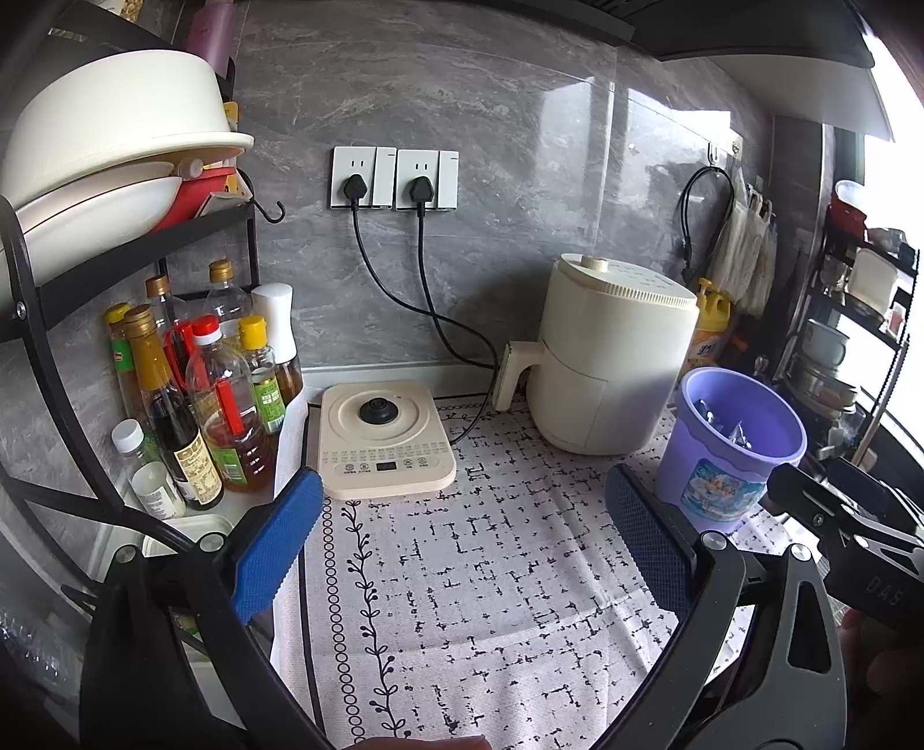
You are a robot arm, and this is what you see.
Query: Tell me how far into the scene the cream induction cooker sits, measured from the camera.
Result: 455 mm
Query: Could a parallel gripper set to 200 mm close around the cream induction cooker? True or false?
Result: True
